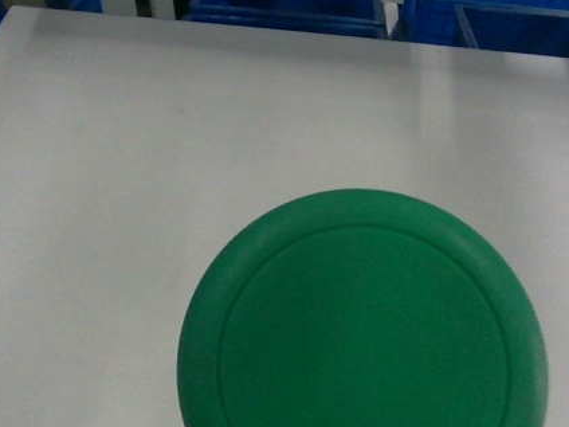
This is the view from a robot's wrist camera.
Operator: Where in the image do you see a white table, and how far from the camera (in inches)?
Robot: <40, 258>, 12.3 in
